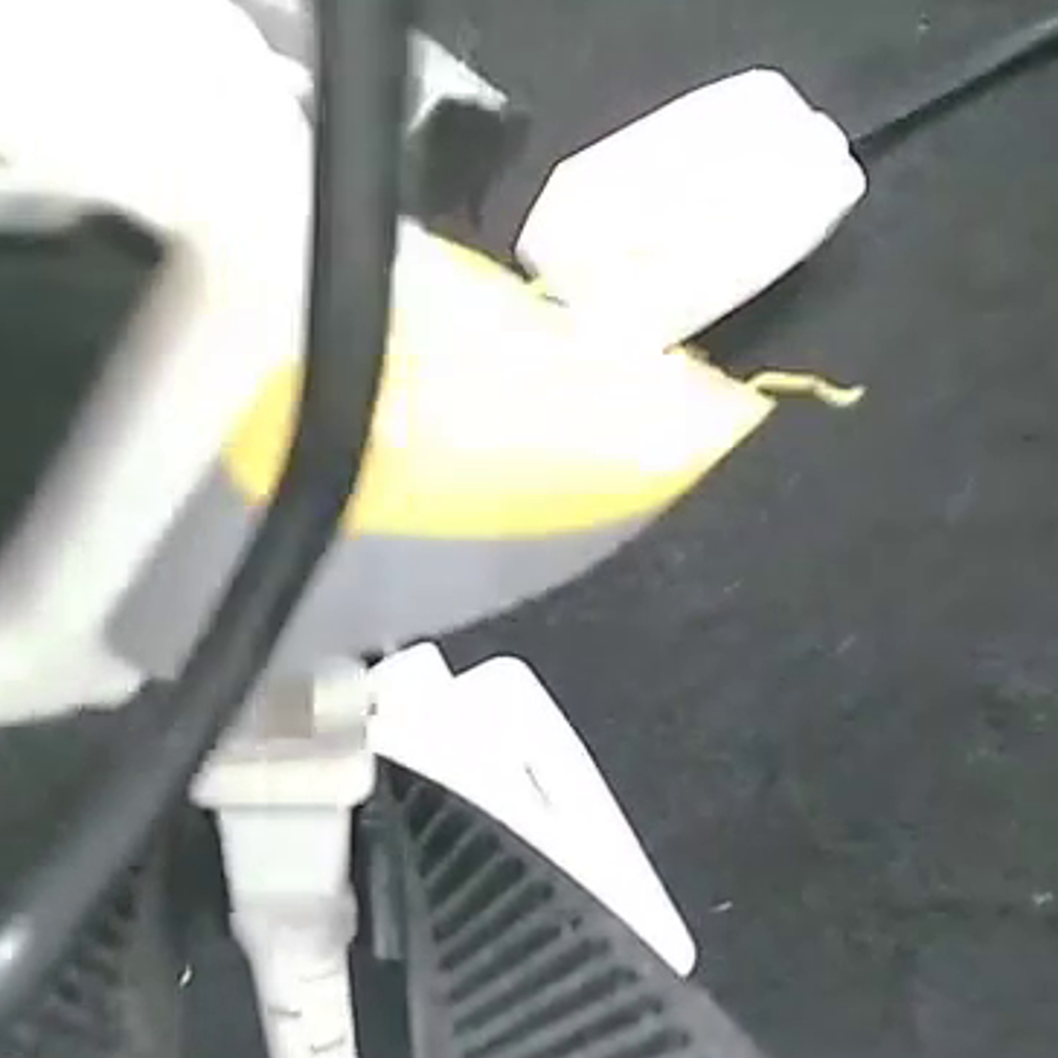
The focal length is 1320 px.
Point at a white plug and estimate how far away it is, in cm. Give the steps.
Position in the image: (681, 213)
Edges: (637, 120), (746, 302)
Span in pixels = √((746 - 637)² + (302 - 120)²) = 212 px
Actual span ≈ 3.2 cm
Depth = focal length · actual span / span in pixels = 1320 · 3.2 / 212 = 19.9 cm
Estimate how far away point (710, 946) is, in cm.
18.8
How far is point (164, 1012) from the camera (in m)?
0.100
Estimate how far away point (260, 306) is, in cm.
7.2
